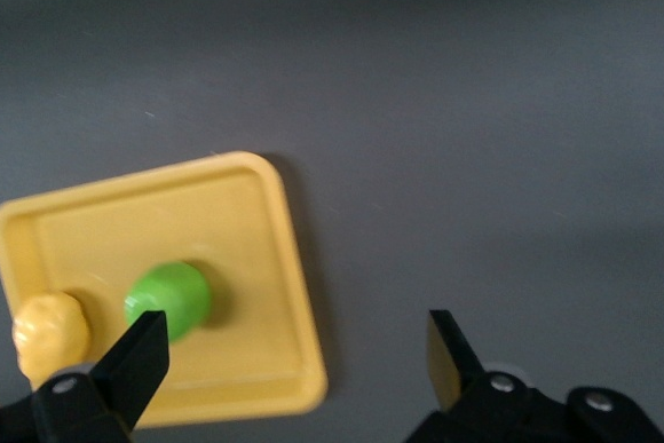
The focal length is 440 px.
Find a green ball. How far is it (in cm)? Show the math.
Pixel: (173, 287)
Edges: (148, 271), (187, 332)
Apparent span = √((187 - 148)² + (332 - 271)²) = 72 px
Actual span ≈ 6.8 cm
Distance = focal length · actual span / apparent span = 440 · 6.8 / 72 = 41.6 cm
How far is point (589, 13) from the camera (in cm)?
38.0
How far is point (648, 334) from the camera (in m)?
0.40
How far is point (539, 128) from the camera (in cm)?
39.7
